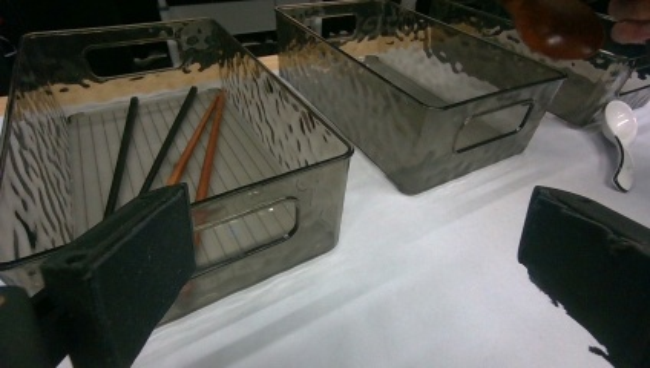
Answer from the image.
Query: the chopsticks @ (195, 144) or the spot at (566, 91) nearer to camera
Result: The chopsticks @ (195, 144)
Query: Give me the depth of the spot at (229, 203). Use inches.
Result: 5.7 in
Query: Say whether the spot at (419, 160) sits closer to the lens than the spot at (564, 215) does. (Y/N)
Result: N
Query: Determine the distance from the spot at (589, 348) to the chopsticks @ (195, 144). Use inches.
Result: 12.0 in
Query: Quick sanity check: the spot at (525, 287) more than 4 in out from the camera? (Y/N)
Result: Y
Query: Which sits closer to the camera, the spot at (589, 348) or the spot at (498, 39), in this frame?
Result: The spot at (589, 348)
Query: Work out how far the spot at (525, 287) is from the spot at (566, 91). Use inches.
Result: 10.1 in
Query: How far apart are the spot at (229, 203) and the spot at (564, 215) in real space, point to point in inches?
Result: 4.7 in
